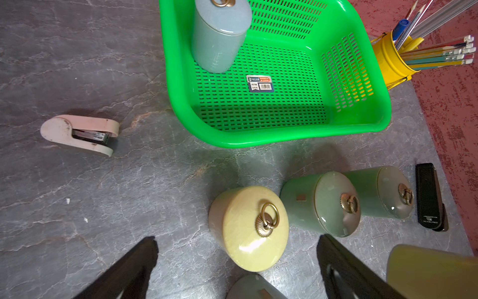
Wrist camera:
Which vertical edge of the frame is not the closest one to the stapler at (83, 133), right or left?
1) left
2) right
2)

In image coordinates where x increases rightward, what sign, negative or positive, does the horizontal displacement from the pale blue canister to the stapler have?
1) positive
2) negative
2)

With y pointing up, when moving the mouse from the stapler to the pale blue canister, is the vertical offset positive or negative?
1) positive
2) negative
1)

